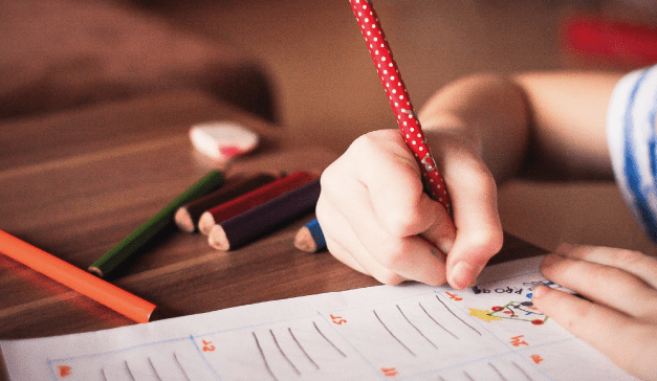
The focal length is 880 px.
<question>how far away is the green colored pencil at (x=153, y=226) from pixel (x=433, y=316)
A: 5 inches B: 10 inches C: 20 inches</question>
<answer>A</answer>
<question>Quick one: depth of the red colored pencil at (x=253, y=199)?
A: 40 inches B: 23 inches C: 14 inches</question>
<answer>C</answer>
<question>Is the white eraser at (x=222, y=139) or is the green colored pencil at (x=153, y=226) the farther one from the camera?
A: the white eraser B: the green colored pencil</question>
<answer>A</answer>
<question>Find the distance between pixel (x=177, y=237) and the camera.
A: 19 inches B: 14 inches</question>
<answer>B</answer>
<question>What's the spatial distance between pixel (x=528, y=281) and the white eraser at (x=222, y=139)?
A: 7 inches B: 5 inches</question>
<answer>A</answer>
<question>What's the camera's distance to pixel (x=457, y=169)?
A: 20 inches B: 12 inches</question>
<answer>B</answer>
